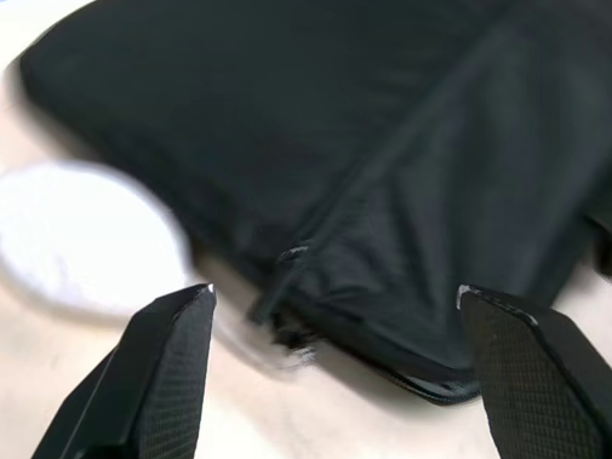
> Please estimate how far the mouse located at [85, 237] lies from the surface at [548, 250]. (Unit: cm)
21.5 cm.
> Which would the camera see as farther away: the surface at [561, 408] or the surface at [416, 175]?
The surface at [416, 175].
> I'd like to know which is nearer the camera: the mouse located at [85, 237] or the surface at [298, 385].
The surface at [298, 385].
